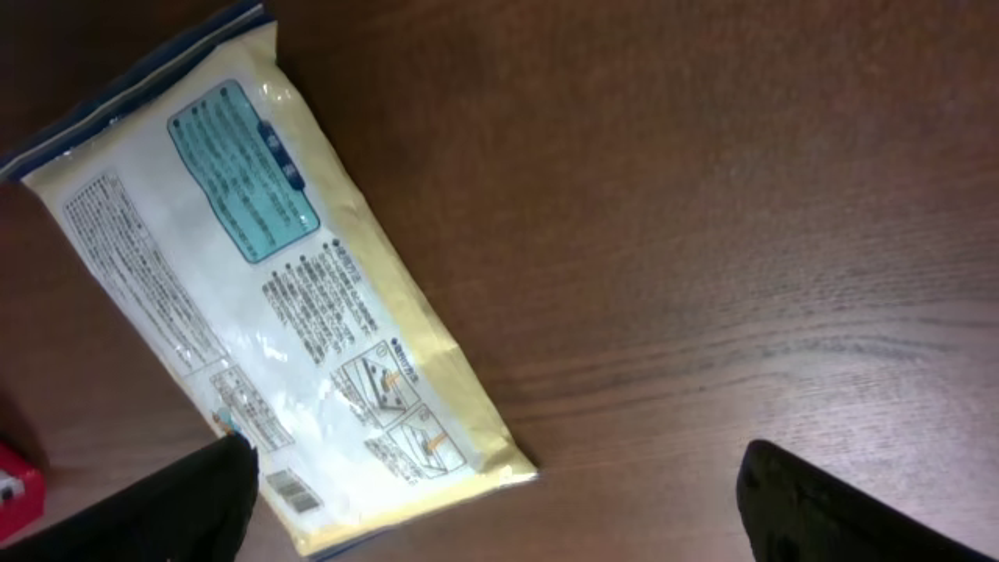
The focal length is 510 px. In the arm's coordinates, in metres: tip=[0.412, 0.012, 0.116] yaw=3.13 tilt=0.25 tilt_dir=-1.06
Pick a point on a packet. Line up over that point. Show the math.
Packet: pixel (189, 180)
Spot straight below the gripper: (534, 299)
Gap right in the image ~ -0.129 m
Gap up in the image ~ 0.051 m
Image right, in the arm's axes = (cos(yaw), sin(yaw)) = (cos(3.13), sin(3.13)) = (-1.000, 0.012)
Image up, in the arm's axes = (-sin(yaw), cos(yaw)) = (-0.012, -1.000)
Move = gap right * image right + gap up * image up = -0.129 * (-1.000, 0.012) + 0.051 * (-0.012, -1.000) = (0.128, -0.053) m
New position = tip + move = (0.412, 0.012) + (0.128, -0.053) = (0.540, -0.041) m
Length of the move = sqrt(0.128**2 + (-0.053)**2) = 0.139 m
Lined up before moving (within 0.02 m)? 0.139 >= 0.02, so no
